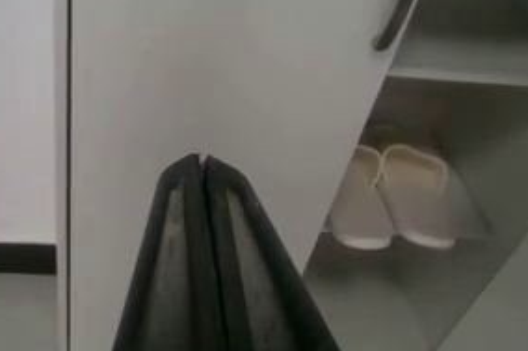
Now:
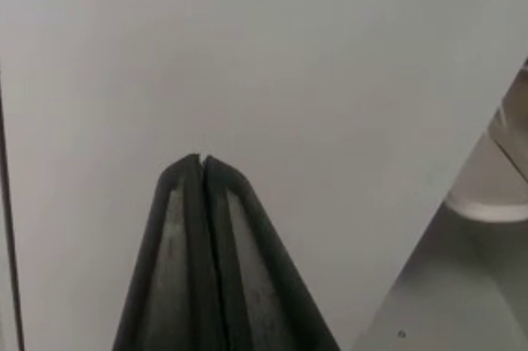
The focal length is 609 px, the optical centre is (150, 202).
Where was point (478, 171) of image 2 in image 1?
[360, 213]
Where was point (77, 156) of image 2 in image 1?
[114, 214]
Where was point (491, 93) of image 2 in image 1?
[334, 186]
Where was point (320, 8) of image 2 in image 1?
[236, 150]
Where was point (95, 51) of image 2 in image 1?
[127, 168]
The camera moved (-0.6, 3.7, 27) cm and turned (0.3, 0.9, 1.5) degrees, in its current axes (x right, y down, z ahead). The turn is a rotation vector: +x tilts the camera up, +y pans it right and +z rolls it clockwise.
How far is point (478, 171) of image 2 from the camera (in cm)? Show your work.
Same point in image 1: (360, 213)
Lens distortion: small
Corrected for the turn = (360, 213) rotated by (-0.3, -0.9, -1.5) degrees = (350, 211)
Parallax in x = 350 - 478 = -128 px
Pixels from centre = 350 - 150 = 200 px
Depth = (focal length * move right - pixels from centre * move ahead) / parallax = (609 * (-0.6) - 200 * 27) / (-128) = (-365.4 - 5400) / (-128) = -5765.4 / (-128) = 45.0 cm
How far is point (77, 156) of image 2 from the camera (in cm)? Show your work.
Same point in image 1: (114, 214)
Lens distortion: small
Corrected for the turn = (114, 214) rotated by (-0.3, -0.9, -1.5) degrees = (105, 218)
Parallax in y = 218 - 156 = 62 px
Pixels from centre = 218 - 202 = 16 px
Depth = (focal length * move down - pixels from centre * move ahead) / parallax = (609 * 3.7 - 16 * 27) / 62 = (2253.3 - 432) / 62 = 1821.3 / 62 = 29.4 cm
